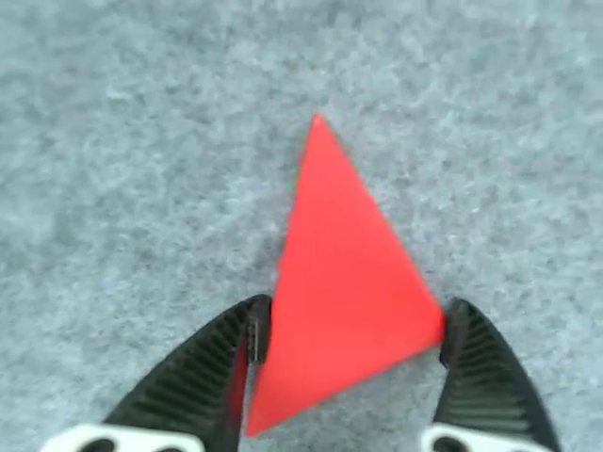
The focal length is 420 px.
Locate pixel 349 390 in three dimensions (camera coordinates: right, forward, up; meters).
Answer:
(0.011, 0.129, -0.049)

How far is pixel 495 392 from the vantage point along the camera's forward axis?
0.085 m

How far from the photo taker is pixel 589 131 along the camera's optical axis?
0.324 feet

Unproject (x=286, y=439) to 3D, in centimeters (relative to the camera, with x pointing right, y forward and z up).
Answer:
(-0.8, 13.5, -6.8)

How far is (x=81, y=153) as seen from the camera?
0.102m

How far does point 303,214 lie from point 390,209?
0.071 ft

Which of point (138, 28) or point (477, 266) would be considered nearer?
point (138, 28)

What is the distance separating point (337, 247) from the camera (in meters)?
0.104

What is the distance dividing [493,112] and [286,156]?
0.159ft

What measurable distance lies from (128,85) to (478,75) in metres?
0.078

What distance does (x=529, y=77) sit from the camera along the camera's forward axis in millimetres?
95

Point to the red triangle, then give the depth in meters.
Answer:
(339, 265), 0.106 meters

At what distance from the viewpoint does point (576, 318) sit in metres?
0.119

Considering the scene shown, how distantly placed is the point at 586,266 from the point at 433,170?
0.050m

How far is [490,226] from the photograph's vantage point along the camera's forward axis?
0.108 meters

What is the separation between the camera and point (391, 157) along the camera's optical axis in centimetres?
10.1

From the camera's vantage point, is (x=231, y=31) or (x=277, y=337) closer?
(x=231, y=31)
